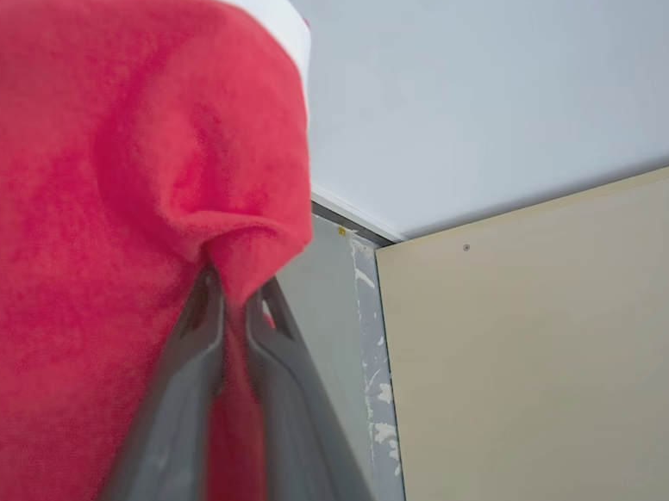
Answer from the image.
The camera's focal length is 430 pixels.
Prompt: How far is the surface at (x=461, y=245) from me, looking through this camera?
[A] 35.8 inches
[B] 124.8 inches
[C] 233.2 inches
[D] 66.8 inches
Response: A

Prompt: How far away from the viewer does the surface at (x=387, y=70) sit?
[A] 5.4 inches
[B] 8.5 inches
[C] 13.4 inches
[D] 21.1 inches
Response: D

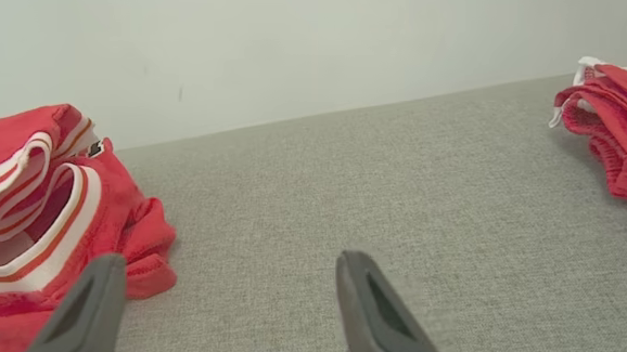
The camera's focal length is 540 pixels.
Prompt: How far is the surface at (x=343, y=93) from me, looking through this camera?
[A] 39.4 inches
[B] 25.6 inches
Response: B

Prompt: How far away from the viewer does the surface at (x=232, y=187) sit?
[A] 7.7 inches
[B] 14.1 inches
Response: B

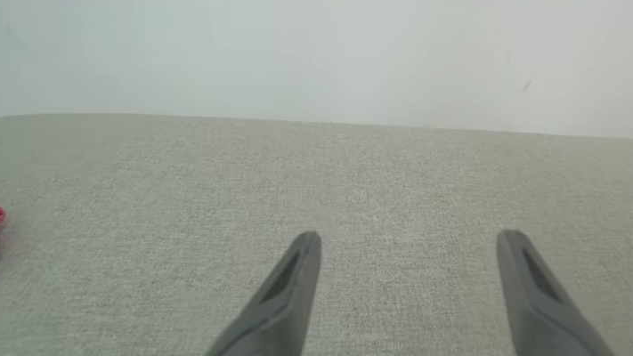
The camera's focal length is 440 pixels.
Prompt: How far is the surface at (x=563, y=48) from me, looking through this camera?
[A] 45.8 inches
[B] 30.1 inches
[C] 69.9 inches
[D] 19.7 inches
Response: D

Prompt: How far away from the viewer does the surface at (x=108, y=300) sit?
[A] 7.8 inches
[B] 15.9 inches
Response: A

